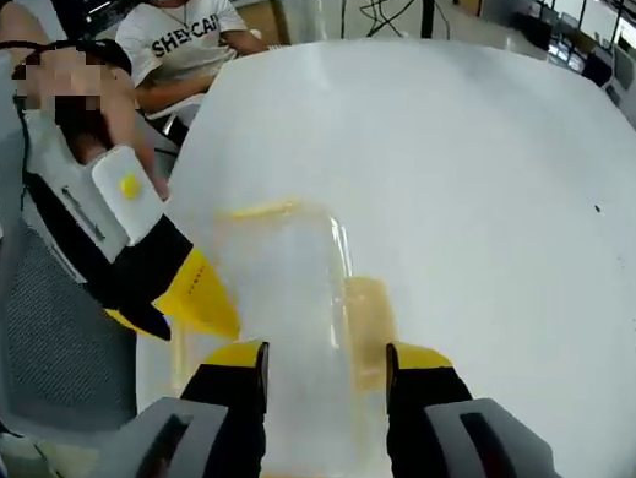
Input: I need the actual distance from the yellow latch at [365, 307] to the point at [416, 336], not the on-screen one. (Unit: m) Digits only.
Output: 0.05
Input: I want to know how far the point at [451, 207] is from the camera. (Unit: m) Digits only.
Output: 0.23
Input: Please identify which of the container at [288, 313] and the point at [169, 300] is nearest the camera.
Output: point at [169, 300]
